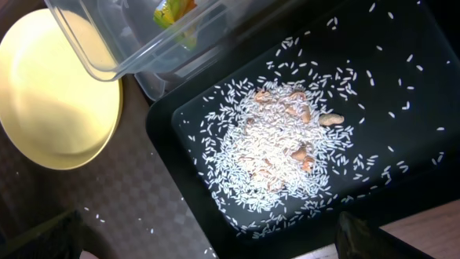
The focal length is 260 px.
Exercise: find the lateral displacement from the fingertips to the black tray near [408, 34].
I'd say 168 millimetres right.
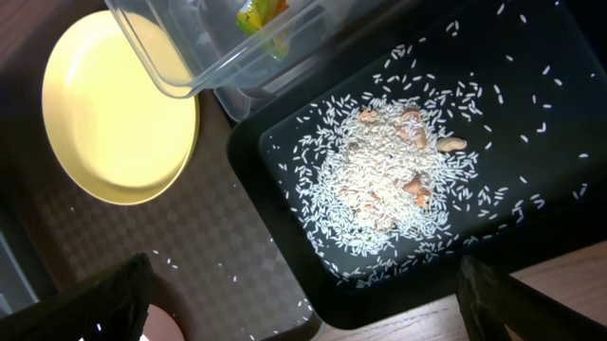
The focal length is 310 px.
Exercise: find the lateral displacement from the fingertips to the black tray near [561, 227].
I'd say 184 millimetres right.
